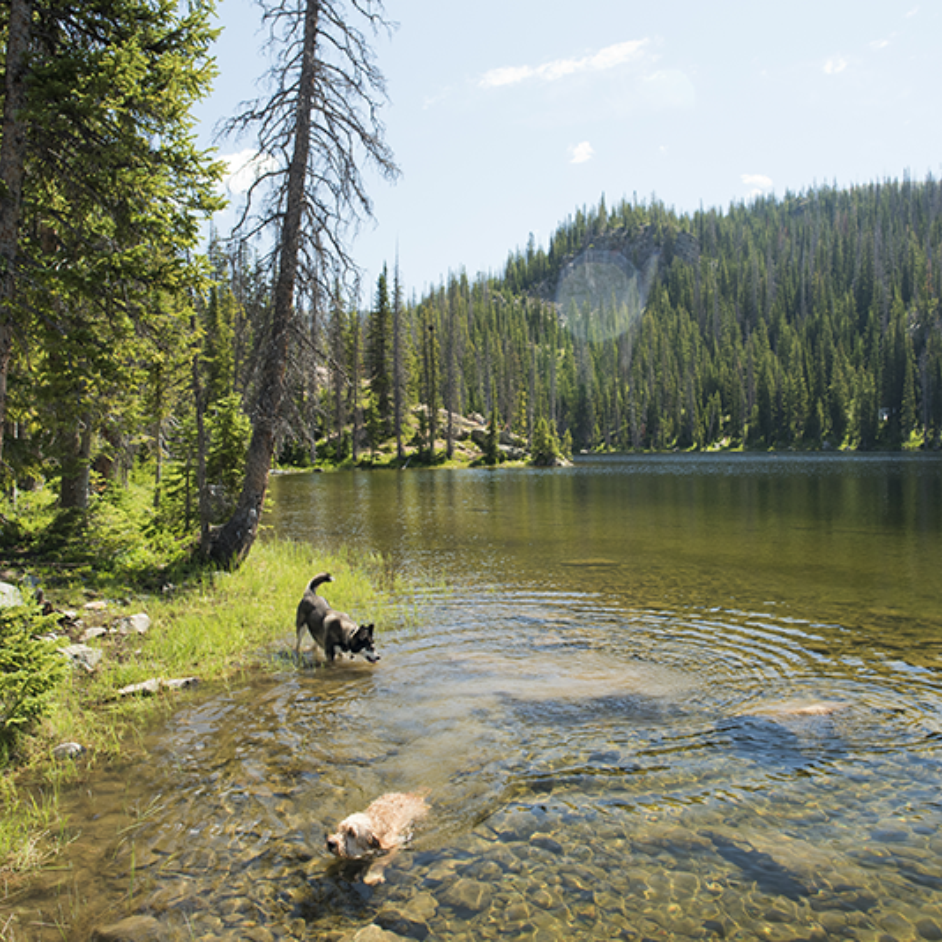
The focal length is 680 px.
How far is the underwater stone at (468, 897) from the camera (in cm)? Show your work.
Endpoints: (438, 895), (491, 895)
Actual span: about 36.4 cm
Span in the image = 491 - 438 = 53 px
Distance from the camera = focal length * actual span / span in the image = 680 * 36.4 / 53 = 467.0 cm
